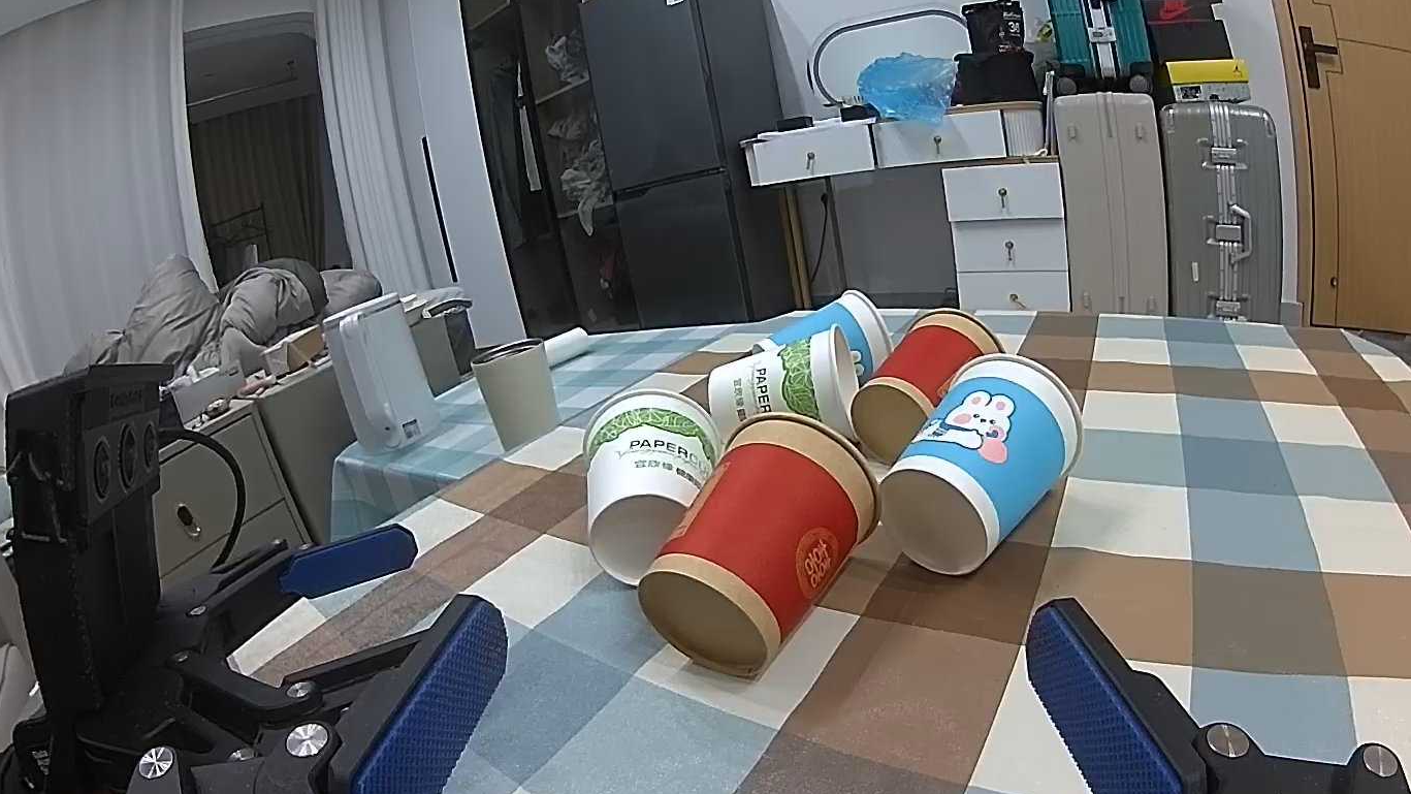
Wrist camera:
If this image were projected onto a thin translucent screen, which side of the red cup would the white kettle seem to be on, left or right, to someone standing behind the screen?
right
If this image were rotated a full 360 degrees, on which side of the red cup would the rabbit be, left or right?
right
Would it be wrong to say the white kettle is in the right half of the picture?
yes
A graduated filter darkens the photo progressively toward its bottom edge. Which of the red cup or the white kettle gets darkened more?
the red cup
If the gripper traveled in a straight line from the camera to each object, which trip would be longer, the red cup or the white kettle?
the white kettle
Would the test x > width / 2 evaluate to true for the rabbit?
yes
